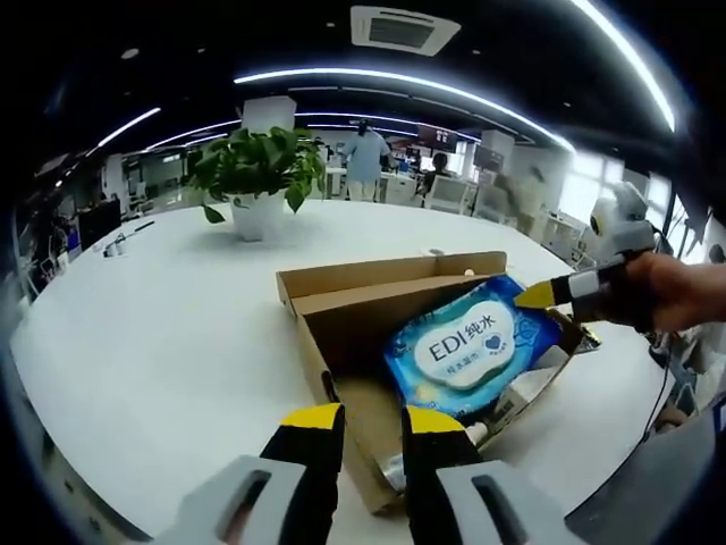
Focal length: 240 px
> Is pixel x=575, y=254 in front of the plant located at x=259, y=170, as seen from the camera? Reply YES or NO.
NO
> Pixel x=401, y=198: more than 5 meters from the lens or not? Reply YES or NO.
NO
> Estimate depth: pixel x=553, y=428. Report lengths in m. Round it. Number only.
0.2
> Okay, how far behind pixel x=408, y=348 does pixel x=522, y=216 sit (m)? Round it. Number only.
2.6
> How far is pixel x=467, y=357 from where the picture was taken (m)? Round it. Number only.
0.2
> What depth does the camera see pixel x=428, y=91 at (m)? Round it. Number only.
3.1
